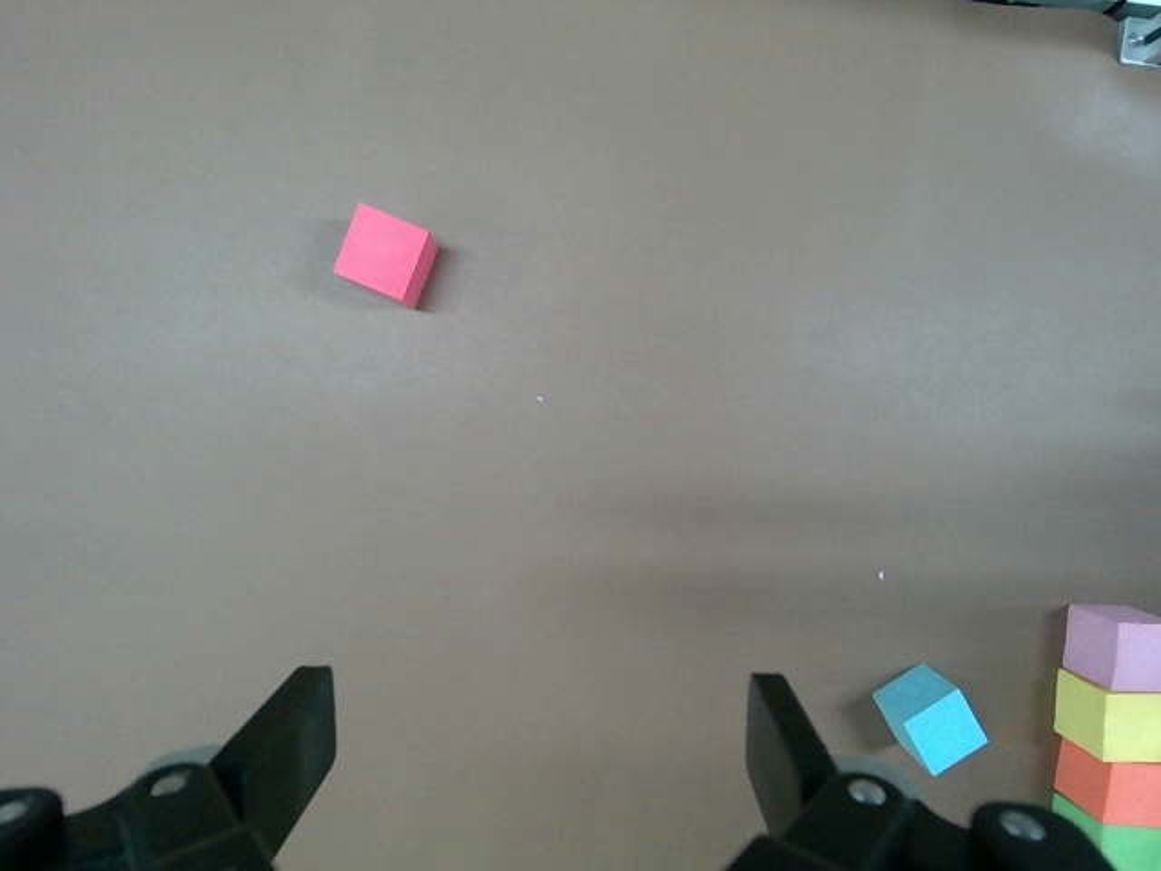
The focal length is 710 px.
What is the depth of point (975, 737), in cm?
61.7
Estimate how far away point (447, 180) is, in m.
0.616
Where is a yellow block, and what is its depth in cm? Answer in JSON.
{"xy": [1114, 726], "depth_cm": 62.9}
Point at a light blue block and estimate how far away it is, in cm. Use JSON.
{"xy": [929, 715], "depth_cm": 61.3}
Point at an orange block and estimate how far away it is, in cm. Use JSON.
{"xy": [1118, 793], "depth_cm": 63.5}
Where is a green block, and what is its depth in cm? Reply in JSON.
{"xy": [1111, 839], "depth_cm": 64.1}
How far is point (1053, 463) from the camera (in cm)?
67.2
